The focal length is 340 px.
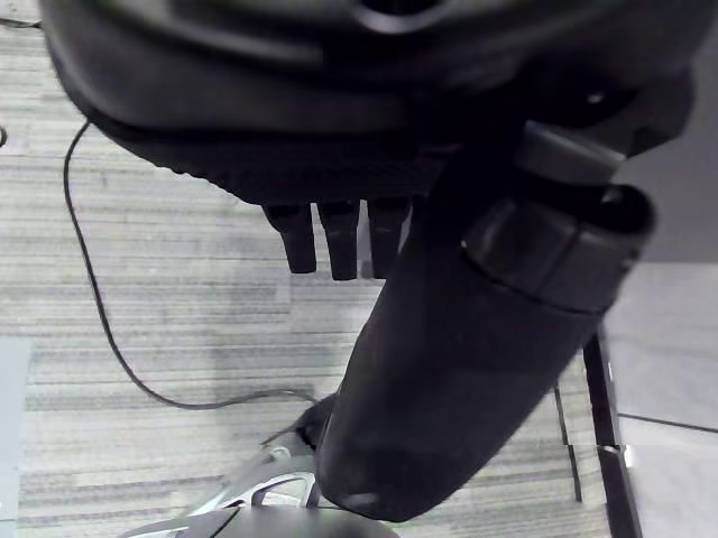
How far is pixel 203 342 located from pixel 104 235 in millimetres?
247

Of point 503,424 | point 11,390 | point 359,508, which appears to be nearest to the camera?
point 503,424

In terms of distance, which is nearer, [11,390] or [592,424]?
[11,390]

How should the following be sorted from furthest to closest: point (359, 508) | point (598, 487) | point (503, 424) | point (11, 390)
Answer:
point (598, 487) > point (11, 390) > point (359, 508) > point (503, 424)

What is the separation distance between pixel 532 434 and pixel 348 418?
640mm

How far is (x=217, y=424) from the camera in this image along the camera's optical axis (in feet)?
1.75

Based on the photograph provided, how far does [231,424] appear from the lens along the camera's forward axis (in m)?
0.54

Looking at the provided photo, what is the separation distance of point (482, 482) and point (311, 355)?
367 mm

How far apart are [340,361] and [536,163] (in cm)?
56.2

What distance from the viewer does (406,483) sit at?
82 mm

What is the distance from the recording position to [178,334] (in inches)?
21.64

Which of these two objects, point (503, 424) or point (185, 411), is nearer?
point (503, 424)

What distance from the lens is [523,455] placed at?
0.59m

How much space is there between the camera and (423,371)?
0.07m

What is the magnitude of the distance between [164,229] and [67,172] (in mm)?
193

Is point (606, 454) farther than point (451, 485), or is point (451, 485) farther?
point (606, 454)

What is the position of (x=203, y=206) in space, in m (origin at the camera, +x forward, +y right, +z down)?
(0.596, -0.305, -0.130)

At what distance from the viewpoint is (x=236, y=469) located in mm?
528

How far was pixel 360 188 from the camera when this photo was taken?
7.7cm

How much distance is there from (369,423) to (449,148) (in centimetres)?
6.1

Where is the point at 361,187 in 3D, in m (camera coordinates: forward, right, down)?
(0.077, -0.003, -0.021)

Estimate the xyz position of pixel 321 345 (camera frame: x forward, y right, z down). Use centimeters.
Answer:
(58.1, -9.4, 11.3)

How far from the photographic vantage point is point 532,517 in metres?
0.58
